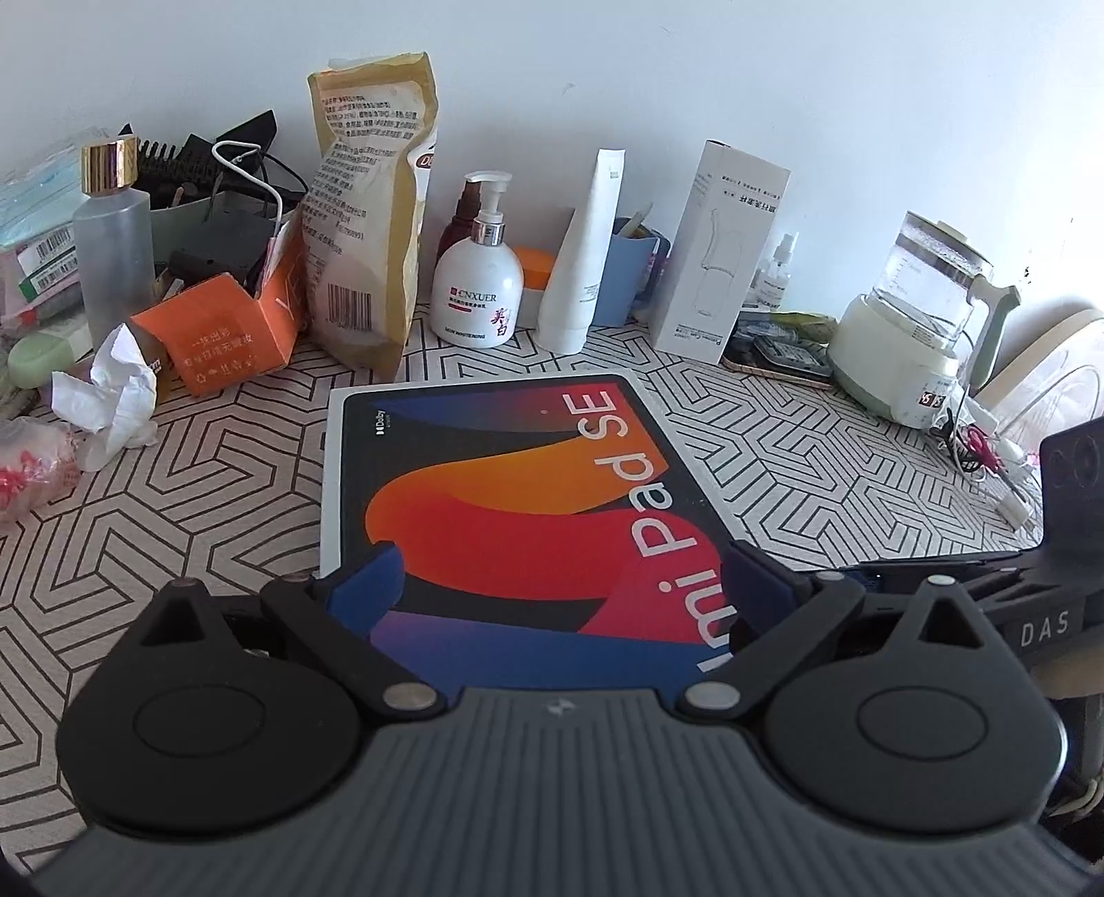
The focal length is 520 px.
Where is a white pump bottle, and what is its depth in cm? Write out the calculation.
Position in the image: (478, 283)
Edge pixels: (442, 253), (520, 266)
Size in the image = sqrt((520 - 442)^2 + (266 - 253)^2) = 79 px
Real size ≈ 6.5 cm
Depth = focal length * real size / size in the image = 520 * 6.5 / 79 = 42.8 cm
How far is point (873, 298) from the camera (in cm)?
51.1
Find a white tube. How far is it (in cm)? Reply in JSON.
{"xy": [584, 255], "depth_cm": 39.7}
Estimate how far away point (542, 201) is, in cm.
48.8
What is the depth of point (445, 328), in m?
0.416
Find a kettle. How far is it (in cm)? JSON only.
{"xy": [911, 317], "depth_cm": 47.3}
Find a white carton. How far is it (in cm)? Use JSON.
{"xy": [722, 248], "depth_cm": 44.1}
